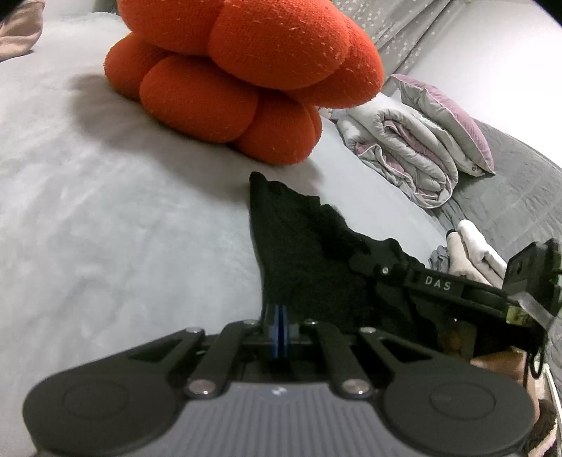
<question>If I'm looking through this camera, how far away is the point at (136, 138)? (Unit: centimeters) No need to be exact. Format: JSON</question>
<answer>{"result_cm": 20}</answer>
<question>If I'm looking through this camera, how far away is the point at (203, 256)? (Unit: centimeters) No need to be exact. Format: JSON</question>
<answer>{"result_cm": 16}</answer>
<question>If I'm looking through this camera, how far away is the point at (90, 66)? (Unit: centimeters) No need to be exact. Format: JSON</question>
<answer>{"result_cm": 25}</answer>
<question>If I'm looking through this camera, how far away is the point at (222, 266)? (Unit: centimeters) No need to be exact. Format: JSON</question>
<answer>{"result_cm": 17}</answer>
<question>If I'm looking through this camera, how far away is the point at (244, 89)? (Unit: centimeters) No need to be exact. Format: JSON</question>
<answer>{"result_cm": 24}</answer>
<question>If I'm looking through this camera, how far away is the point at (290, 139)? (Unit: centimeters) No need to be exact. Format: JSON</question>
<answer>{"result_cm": 30}</answer>
